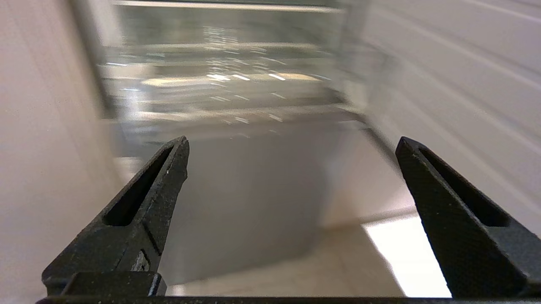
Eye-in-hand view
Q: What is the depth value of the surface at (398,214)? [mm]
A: Estimated at 1314 mm.
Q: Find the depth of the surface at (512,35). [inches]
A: Around 11.7 in.
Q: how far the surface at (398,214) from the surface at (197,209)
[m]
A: Somewhere around 0.995 m.
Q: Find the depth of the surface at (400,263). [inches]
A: 45.2 in, roughly.
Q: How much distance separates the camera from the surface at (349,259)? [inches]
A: The surface at (349,259) sits about 45.5 in away.
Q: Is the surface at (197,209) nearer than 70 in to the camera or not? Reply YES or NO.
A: YES.
